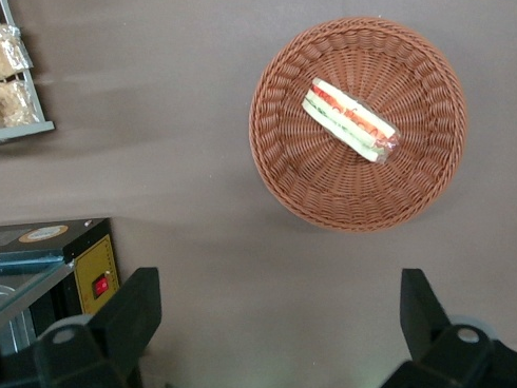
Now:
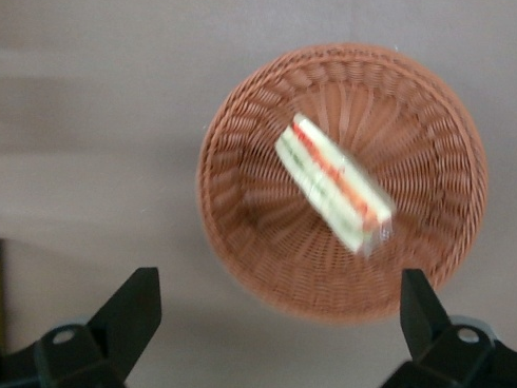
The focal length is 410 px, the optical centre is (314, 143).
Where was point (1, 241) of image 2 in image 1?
[109, 219]
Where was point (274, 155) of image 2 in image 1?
[303, 113]
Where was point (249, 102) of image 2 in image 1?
[278, 76]
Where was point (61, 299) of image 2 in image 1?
[161, 256]
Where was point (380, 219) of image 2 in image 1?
[388, 136]
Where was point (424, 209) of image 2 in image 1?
[423, 134]
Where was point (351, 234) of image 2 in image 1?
[369, 150]
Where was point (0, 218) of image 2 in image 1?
[106, 201]
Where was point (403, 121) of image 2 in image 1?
[395, 70]
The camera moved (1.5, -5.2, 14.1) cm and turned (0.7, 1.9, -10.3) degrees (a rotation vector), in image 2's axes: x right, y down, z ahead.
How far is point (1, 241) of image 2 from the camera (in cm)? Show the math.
Same point in image 1: (109, 219)
Lens distortion: small
Corrected for the turn = (109, 219) rotated by (-0.7, -1.9, 10.3) degrees = (80, 186)
Shift in x = 80 - 1 = 79 px
Pixels from centre = 80 - 314 = -234 px
Depth = (focal length · move right - pixels from centre · move ahead) / shift = (410 · 1.5 - (-234) · 14.1) / 79 = (615 - (-3299.4)) / 79 = 3914.4 / 79 = 49.5 cm
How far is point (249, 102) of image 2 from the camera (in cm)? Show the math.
Same point in image 1: (278, 76)
Lens distortion: small
Corrected for the turn = (278, 76) rotated by (-0.7, -1.9, 10.3) degrees = (277, 74)
Shift in x = 277 - 249 = 28 px
Pixels from centre = 277 - 314 = -37 px
Depth = (focal length · move right - pixels from centre · move ahead) / shift = (410 · 1.5 - (-37) · 14.1) / 28 = (615 - (-521.7)) / 28 = 1136.7 / 28 = 40.6 cm
